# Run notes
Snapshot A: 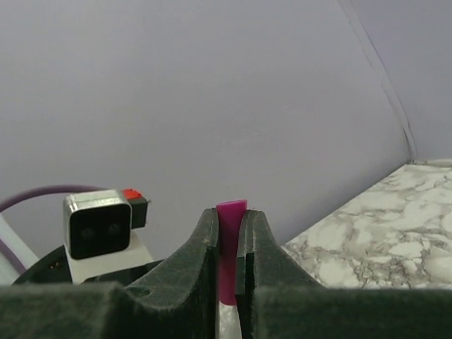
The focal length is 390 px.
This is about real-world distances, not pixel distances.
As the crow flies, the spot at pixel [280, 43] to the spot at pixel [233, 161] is 27.2 cm.
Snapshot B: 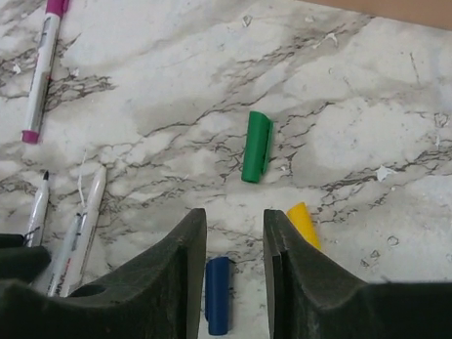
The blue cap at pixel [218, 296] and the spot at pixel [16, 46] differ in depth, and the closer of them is the blue cap at pixel [218, 296].
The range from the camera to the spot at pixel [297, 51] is 23.9 cm.
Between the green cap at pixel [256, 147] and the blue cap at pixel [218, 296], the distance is 8.5 cm.
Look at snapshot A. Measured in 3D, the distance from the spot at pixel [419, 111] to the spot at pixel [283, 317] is 91.3 cm.
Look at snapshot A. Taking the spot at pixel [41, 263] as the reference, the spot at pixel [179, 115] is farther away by 45.3 cm.
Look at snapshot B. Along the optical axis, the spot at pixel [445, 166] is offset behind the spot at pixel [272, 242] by 9.2 cm.
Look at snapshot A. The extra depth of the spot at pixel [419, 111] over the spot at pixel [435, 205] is 16.9 cm.
